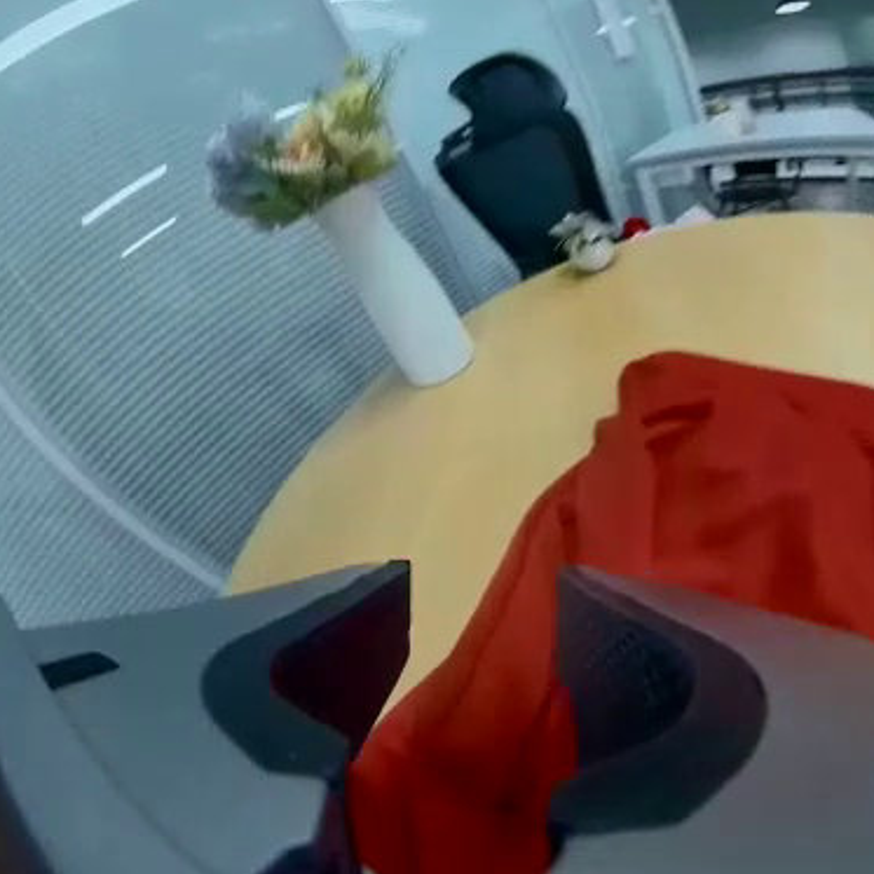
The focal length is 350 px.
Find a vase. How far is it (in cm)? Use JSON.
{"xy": [404, 296], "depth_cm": 37.2}
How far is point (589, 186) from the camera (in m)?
0.60
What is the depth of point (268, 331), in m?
0.73
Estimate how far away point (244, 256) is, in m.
0.66
